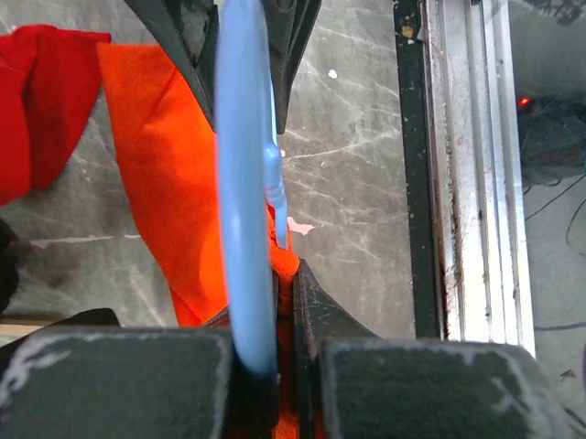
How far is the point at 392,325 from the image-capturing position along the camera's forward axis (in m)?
0.39

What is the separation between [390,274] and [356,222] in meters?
0.07

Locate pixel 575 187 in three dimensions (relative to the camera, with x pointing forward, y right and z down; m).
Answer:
(0.396, 0.316, -0.038)

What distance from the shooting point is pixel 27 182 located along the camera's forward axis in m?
0.24

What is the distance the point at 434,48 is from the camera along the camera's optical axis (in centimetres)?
40.2

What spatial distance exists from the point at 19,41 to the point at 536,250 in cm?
59.8

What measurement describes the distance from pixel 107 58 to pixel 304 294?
372 millimetres

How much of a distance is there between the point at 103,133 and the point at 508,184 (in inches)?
18.16

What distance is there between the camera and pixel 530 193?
1.287ft

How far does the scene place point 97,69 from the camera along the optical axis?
0.41m

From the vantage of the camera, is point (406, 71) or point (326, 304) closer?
point (326, 304)

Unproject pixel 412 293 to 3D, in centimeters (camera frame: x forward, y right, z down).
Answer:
(38.5, 13.0, 7.7)

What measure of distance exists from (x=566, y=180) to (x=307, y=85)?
308mm

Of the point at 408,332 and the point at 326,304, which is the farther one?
the point at 408,332

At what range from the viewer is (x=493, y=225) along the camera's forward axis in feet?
1.27

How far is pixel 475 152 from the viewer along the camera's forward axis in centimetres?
39.4

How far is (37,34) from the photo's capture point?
1.270 ft

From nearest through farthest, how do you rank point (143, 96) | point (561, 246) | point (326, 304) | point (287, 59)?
1. point (326, 304)
2. point (287, 59)
3. point (143, 96)
4. point (561, 246)

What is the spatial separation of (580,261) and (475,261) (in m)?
0.12

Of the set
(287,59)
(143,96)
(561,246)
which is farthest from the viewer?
(561,246)

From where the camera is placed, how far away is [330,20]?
407 mm

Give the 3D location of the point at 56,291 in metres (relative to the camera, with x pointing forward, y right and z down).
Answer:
(0.406, -0.270, 0.080)

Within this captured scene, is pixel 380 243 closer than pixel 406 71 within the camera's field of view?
Yes
